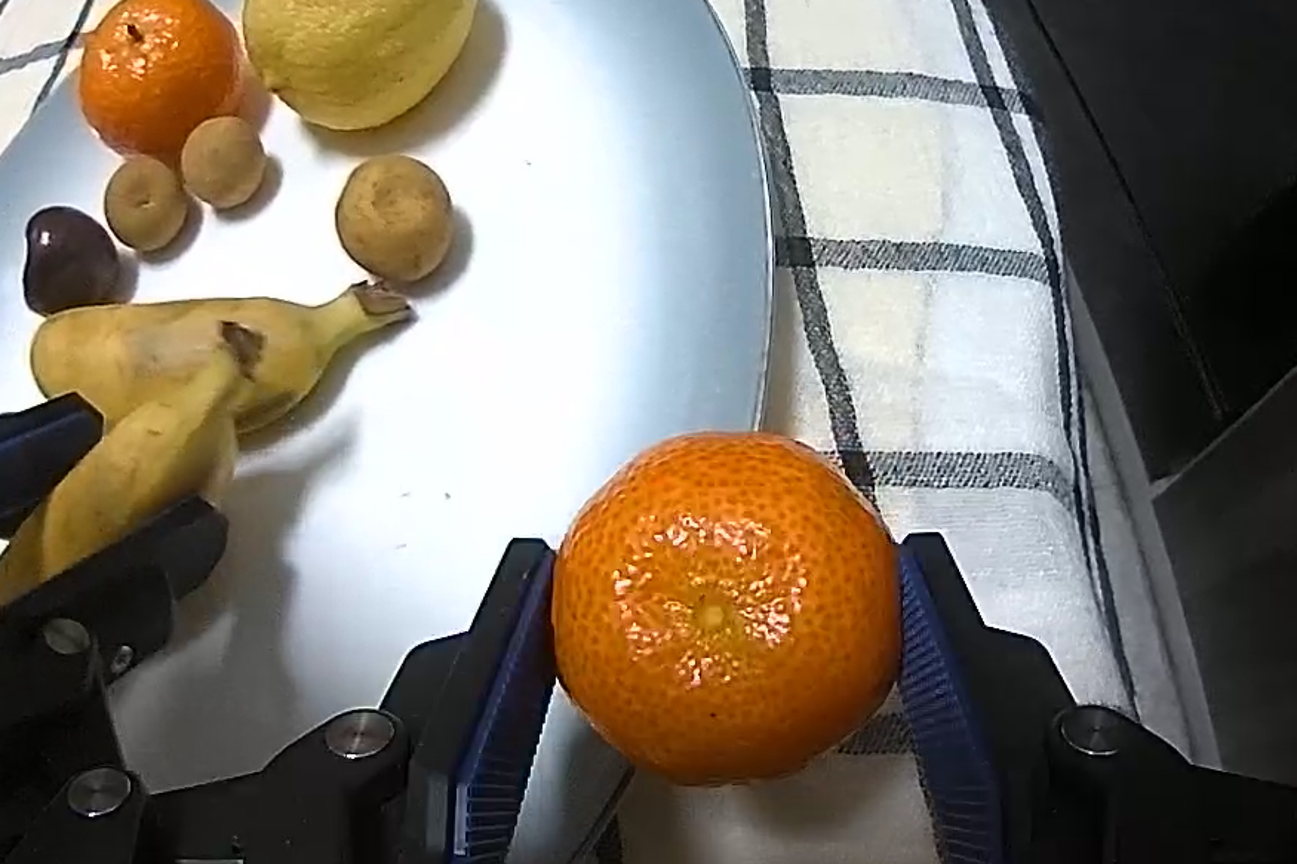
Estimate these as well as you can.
<question>Determine the physical width of the tangerine at (721, 581). Use centimeters. Digits only.</question>
<answer>4.1</answer>
<question>how far away is the tangerine at (721, 581) from the camera in this shot
Use centimeters. Digits only.</question>
<answer>9.9</answer>
<question>What's the length of the vector from the tangerine at (721, 581) to the lemon at (357, 12) in centimeters? Digits only.</question>
<answer>15.2</answer>
